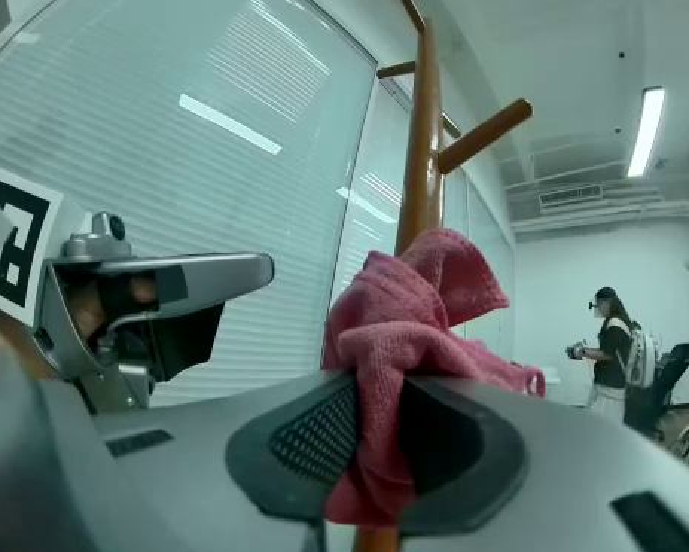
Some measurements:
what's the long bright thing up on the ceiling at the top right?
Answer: a ceiling light
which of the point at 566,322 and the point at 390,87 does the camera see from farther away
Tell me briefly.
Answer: The point at 566,322, by depth.
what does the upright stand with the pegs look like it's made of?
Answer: shiny brown wood
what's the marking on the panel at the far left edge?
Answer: it's a black and white blocky square pattern, like a printed marker tag.
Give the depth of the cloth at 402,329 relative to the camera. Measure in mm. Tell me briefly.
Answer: It's roughly 90 millimeters from the lens.
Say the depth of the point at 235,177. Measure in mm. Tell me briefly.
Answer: Around 493 millimeters.
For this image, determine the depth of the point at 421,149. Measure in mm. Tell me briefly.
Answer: It's 154 millimeters away.
